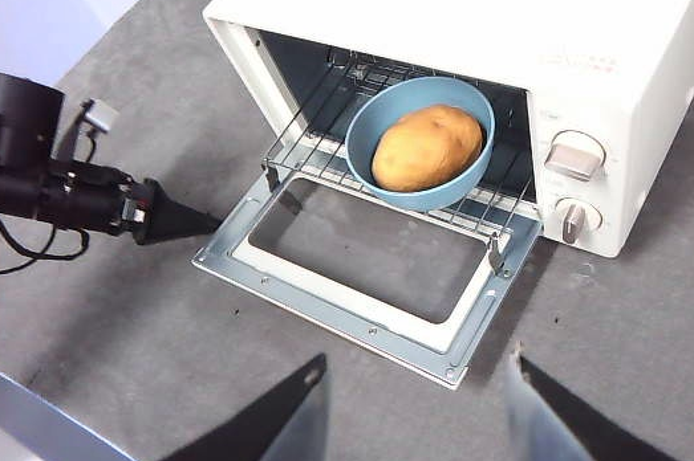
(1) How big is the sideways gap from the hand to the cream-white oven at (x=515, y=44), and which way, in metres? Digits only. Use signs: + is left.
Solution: -0.063
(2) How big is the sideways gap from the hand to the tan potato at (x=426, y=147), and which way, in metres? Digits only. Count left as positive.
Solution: -0.006
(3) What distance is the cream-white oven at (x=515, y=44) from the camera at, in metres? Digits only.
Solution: 0.390
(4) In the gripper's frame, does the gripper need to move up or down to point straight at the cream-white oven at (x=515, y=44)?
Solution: up
